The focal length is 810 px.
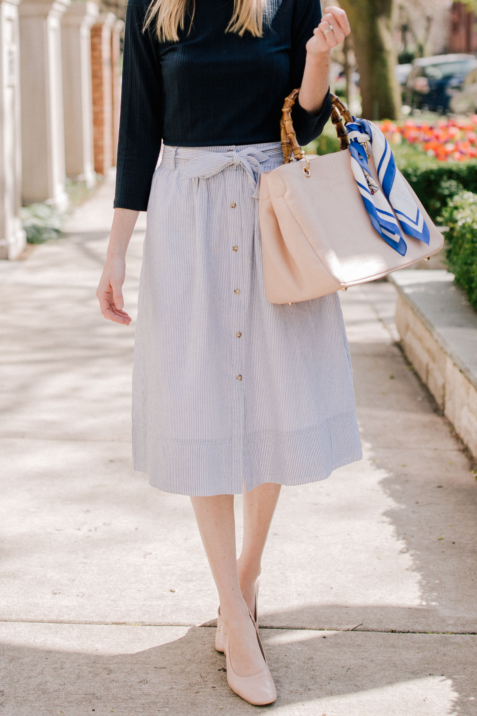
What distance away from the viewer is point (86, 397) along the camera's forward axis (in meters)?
4.38

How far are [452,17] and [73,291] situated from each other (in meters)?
56.1

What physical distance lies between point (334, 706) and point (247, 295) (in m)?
1.09

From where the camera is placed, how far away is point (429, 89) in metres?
30.5

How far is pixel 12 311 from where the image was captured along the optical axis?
5973 mm

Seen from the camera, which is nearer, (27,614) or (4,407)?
(27,614)

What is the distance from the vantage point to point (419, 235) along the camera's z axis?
2.03 m

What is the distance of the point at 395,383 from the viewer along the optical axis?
184 inches

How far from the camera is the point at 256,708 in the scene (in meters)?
2.10

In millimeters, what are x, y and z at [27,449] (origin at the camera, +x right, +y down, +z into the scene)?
(-963, 417, 3686)

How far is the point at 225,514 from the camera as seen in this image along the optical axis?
2178mm

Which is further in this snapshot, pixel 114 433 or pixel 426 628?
pixel 114 433

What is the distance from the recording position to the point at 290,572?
275 cm

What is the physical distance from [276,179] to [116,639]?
1390 millimetres

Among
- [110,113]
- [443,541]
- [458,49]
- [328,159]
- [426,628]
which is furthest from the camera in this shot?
[458,49]

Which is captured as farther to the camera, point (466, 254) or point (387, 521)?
point (466, 254)

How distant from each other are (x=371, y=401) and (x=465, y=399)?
2.46 ft

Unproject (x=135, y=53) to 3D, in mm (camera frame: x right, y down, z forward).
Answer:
(-267, -784, 2086)

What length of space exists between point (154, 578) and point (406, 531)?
3.21 feet

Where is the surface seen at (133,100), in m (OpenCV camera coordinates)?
(-0.27, -0.67, 2.11)

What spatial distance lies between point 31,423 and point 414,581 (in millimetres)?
2115

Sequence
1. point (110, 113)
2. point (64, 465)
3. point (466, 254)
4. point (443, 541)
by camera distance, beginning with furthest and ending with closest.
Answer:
point (110, 113)
point (466, 254)
point (64, 465)
point (443, 541)

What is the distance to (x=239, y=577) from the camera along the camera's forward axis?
2.38 m
